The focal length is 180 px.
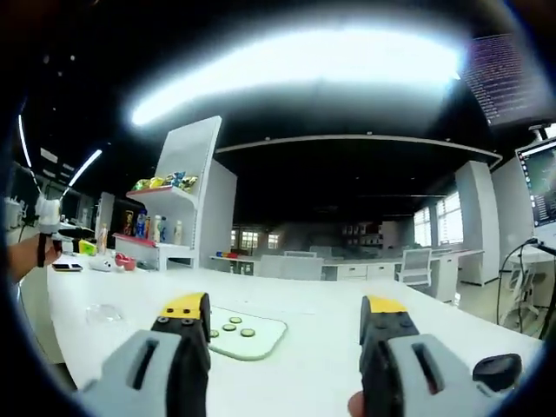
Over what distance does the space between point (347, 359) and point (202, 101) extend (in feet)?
9.76

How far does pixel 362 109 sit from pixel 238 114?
6.083ft

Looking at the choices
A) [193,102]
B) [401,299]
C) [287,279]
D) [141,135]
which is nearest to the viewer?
[401,299]

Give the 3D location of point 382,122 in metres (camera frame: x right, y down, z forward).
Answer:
(1.467, -1.344, 2.330)

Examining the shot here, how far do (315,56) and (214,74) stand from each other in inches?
46.31

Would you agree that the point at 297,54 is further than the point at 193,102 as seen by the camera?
No

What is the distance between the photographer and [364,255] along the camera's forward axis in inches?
160.12

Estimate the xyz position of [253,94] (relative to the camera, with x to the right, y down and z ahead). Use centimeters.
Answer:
(-46.8, -156.4, 211.6)

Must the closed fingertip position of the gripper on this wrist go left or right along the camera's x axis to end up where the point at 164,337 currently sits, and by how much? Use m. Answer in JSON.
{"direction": "left", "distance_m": 0.063}

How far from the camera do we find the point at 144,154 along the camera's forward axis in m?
3.12

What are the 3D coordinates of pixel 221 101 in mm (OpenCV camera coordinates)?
(-947, -1558, 2197)

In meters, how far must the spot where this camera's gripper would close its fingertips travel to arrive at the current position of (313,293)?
0.71

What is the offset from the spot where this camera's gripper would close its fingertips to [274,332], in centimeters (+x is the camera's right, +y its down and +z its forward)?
(-4.2, 22.1, 21.6)

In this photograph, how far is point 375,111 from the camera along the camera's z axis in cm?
217.3

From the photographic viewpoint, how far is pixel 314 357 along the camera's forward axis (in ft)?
0.80

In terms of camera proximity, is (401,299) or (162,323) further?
(401,299)

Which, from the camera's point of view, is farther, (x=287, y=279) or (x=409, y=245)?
(x=409, y=245)

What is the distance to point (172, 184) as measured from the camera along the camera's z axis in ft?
3.49

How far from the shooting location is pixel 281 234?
4.57 metres

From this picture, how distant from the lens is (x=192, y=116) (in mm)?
2401

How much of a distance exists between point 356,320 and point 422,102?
9.294 feet

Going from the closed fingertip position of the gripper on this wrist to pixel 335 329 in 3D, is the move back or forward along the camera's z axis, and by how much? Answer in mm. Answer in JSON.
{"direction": "forward", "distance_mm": 236}

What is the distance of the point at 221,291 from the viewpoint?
0.68 meters

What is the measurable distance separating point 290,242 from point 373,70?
12.972 ft

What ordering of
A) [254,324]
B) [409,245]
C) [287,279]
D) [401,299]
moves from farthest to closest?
[409,245], [287,279], [401,299], [254,324]

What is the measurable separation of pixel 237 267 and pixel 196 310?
307.6cm

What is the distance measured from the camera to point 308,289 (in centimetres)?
83.2
